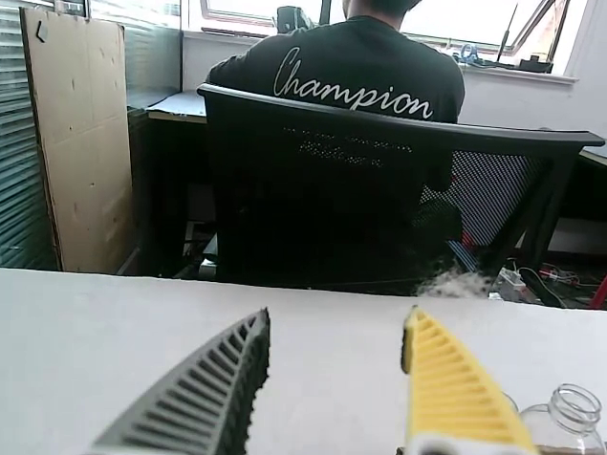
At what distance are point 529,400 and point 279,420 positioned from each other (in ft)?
0.666

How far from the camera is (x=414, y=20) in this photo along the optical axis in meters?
2.021

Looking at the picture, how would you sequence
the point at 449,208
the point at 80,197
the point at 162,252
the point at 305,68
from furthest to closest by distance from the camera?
the point at 162,252 > the point at 80,197 > the point at 305,68 > the point at 449,208

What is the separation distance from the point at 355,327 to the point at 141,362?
0.189 meters

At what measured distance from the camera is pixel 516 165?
0.526 m

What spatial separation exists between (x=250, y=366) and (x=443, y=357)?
0.046 metres

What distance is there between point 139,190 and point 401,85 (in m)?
0.952

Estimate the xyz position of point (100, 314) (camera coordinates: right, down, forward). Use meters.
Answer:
(-0.182, 0.078, 0.389)

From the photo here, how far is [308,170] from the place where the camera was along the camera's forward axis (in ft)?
1.757

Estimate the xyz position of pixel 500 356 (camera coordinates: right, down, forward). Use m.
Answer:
(0.180, 0.118, 0.395)

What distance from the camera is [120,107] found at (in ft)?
3.956

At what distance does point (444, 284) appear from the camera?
68.6cm

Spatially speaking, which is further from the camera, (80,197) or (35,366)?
(80,197)

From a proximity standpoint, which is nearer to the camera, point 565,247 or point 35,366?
point 35,366

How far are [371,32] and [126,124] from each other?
79.6 cm

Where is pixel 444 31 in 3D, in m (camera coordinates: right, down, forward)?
(0.669, -0.929, 2.052)

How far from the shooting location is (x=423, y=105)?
0.772 metres

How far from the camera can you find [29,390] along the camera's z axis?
30.3 centimetres

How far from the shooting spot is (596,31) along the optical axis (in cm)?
188.9

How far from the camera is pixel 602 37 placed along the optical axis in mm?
1900

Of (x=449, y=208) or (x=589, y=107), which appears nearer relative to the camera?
(x=449, y=208)

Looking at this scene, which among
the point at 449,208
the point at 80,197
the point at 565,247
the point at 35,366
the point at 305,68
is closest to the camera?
the point at 35,366

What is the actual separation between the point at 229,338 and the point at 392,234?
521 mm
